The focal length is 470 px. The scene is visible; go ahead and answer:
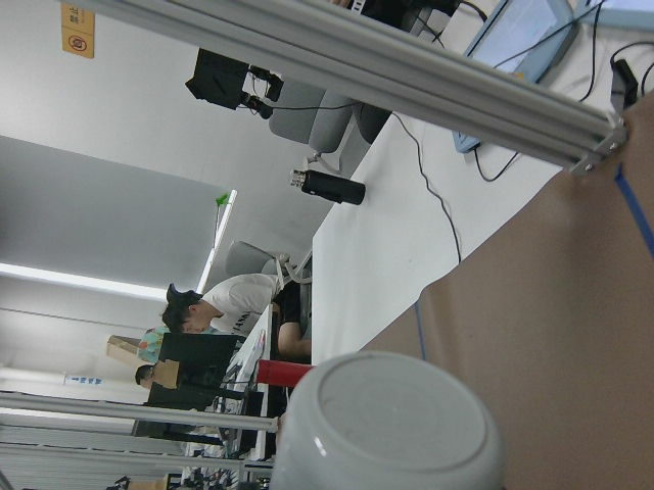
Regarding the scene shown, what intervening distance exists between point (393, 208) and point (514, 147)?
2.386ft

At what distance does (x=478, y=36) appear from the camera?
924 mm

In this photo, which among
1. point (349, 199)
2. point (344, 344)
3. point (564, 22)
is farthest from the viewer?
point (349, 199)

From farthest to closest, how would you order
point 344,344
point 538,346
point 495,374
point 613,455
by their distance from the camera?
point 344,344 → point 495,374 → point 538,346 → point 613,455

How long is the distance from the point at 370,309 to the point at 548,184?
28.00 inches

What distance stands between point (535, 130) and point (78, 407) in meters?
1.251

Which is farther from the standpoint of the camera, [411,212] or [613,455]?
[411,212]

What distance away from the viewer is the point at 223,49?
1.287 ft

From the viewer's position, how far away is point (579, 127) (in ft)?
1.536

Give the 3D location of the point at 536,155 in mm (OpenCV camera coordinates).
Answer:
(221, -93, 500)

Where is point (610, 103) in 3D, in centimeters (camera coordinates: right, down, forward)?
(38.4, -19.1, 64.2)

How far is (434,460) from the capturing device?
4.94 inches

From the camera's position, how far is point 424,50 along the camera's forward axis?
0.407 metres

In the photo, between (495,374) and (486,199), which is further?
(486,199)

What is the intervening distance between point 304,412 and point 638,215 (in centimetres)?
45.3

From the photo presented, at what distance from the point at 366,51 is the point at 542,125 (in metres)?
0.197

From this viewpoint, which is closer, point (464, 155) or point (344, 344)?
point (464, 155)

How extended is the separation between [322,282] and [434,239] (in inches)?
26.54

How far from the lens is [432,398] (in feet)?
0.472

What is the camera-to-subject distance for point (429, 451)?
128 mm

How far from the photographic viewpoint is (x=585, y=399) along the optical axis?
18.70 inches

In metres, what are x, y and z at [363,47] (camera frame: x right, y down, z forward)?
(0.029, -0.163, 0.393)

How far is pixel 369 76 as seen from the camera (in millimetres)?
413
